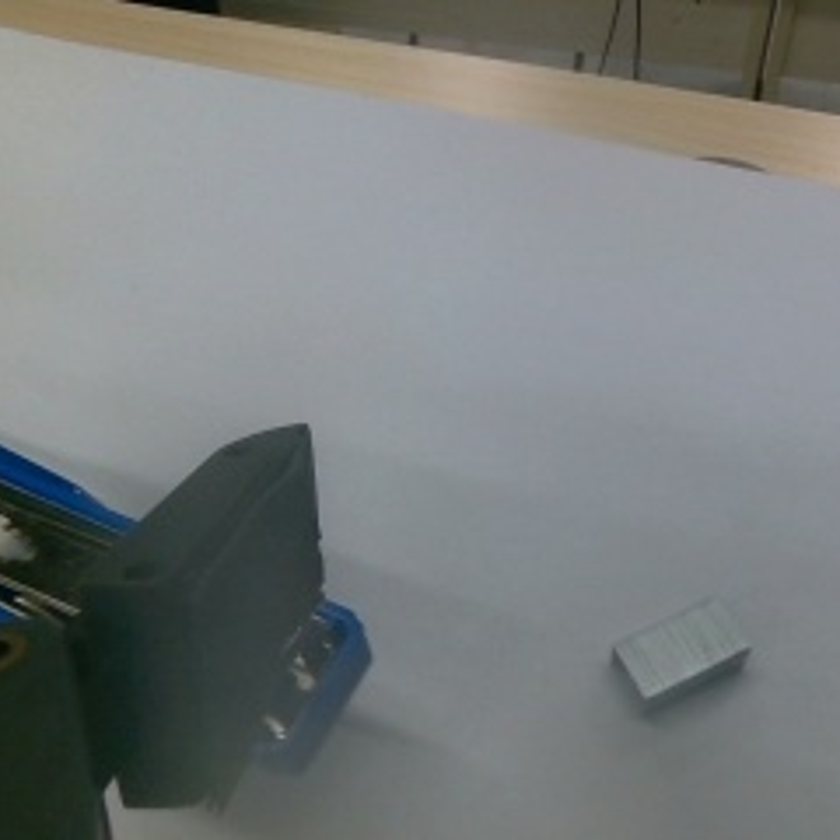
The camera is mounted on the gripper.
In real life, the small staple block at (684, 649) is about 2.4 centimeters long.
A grasp on the small staple block at (684, 649) requires a jaw opening of about 1.3 centimeters.
